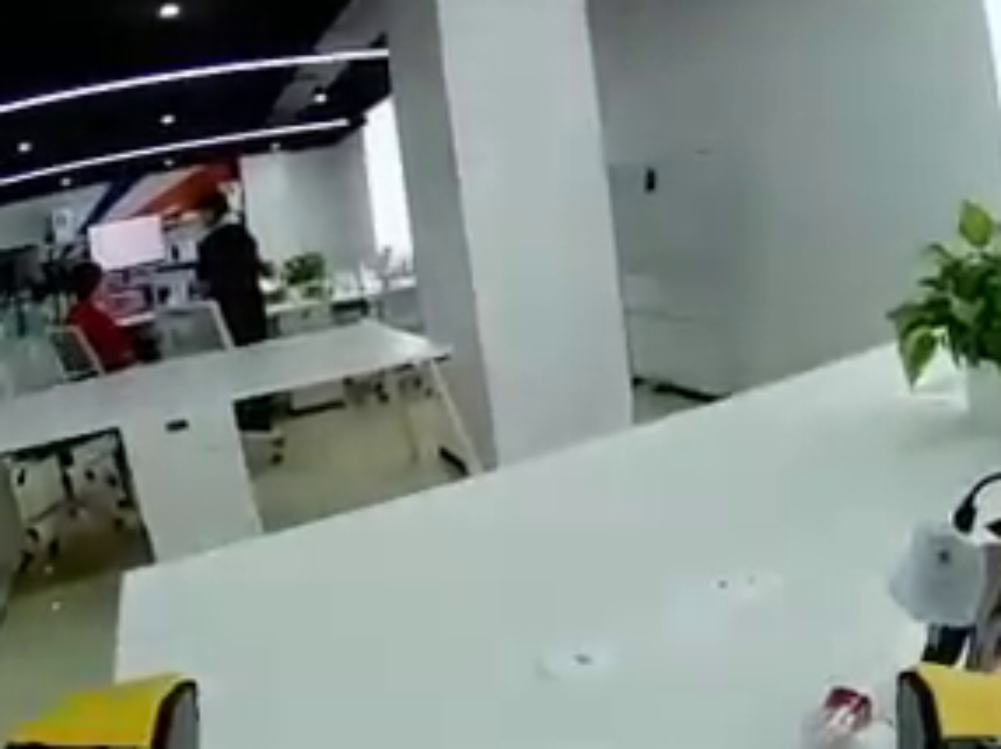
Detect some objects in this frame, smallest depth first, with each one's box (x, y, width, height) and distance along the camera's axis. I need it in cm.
- small red object: [822, 686, 53, 46]; 50.9 cm
- gray office chair: [150, 301, 81, 59]; 369.5 cm
- gray office chair: [14, 326, 119, 248]; 374.2 cm

